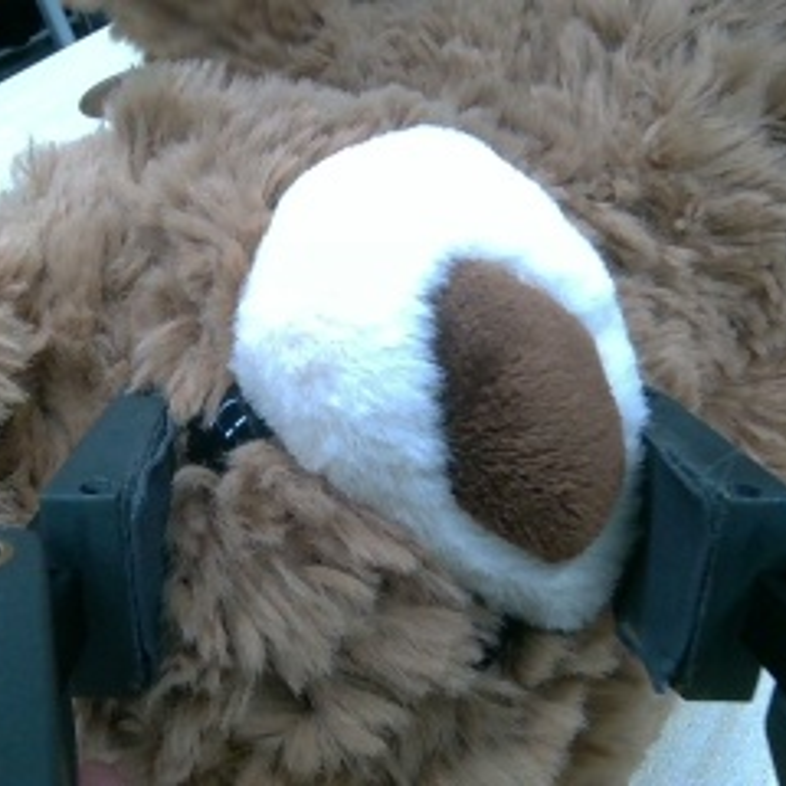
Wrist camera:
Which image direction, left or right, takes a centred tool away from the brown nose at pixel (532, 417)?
Left.
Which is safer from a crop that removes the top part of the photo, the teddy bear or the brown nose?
The brown nose.
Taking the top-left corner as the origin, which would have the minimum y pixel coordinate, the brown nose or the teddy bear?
The teddy bear.
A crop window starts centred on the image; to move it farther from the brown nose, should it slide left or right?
Left.
